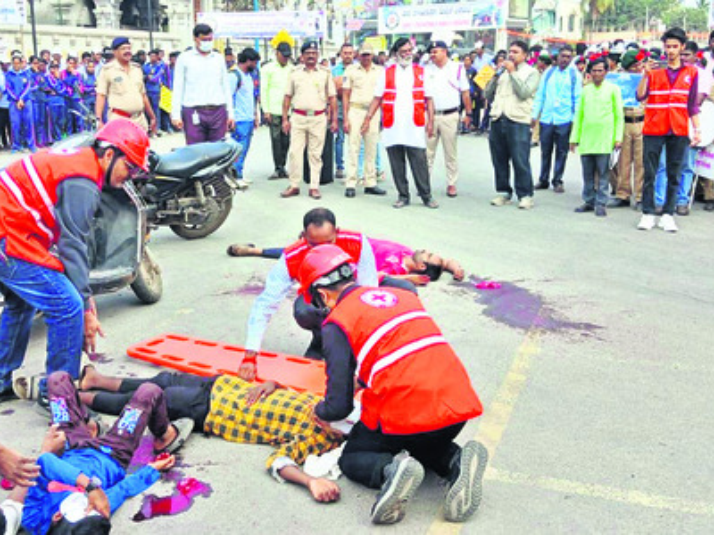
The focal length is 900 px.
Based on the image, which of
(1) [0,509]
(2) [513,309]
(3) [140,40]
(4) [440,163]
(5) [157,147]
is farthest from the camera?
(3) [140,40]

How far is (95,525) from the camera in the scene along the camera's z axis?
3.21 meters

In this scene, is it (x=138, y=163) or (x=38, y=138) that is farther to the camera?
(x=38, y=138)

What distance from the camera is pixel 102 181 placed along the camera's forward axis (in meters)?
4.48

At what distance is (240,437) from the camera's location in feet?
14.4

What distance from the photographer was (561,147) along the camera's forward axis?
1220 centimetres

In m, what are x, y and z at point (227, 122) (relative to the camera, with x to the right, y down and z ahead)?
(-1.56, -1.76, 10.82)

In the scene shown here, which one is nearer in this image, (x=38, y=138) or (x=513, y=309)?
(x=513, y=309)

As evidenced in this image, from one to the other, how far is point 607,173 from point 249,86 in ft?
16.5

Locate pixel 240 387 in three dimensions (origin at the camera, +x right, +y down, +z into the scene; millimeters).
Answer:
(-590, 608, 4519)

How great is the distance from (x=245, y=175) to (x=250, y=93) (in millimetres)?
1501

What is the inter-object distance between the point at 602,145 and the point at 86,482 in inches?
317

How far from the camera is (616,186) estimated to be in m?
11.4

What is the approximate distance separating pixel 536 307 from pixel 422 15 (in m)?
20.2

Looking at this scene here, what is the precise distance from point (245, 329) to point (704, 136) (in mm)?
6402

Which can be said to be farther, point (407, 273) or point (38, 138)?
point (38, 138)

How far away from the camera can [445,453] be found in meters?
3.86

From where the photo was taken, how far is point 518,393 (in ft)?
16.6

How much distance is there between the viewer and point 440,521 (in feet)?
12.1

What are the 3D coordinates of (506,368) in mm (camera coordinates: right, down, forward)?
(894, 607, 5471)

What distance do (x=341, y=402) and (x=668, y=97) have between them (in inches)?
271

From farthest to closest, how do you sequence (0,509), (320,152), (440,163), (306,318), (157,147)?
(157,147) → (440,163) → (320,152) → (306,318) → (0,509)

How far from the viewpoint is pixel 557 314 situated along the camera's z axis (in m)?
6.59
